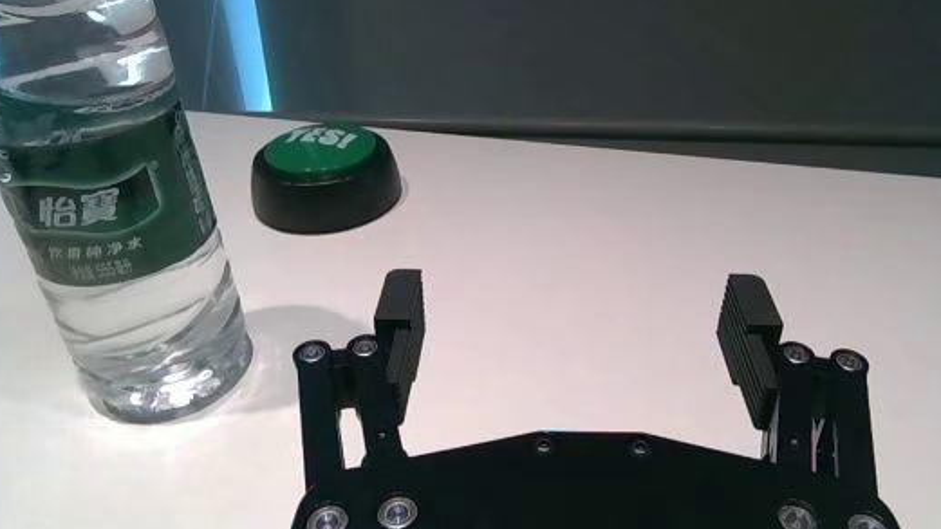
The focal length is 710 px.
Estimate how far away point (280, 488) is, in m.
0.252
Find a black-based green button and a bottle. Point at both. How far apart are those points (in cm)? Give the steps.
Black-based green button: pixel (324, 177), depth: about 38.5 cm
Bottle: pixel (58, 62), depth: about 21.0 cm
Offset across the image: about 4.1 cm
Depth offset = 38.5 - 21.0 = 17.5 cm
Total distance = sqrt(offset across the image^2 + depth offset^2) = sqrt(4.1^2 + 17.5^2) = 18.0 cm
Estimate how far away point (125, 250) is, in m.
0.241
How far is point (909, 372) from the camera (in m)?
0.301
